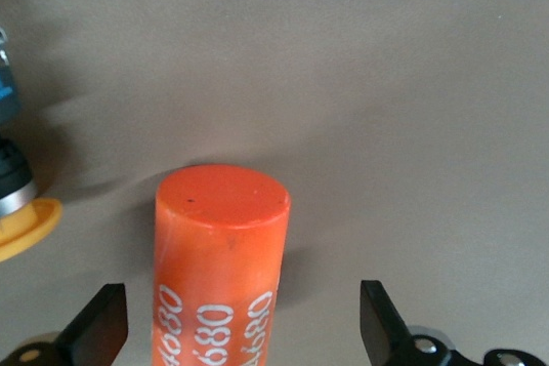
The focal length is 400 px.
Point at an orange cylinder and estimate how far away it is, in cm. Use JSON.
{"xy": [220, 213], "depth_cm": 12.3}
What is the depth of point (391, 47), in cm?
15.7
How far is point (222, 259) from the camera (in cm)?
12.1
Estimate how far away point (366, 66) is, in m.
0.157
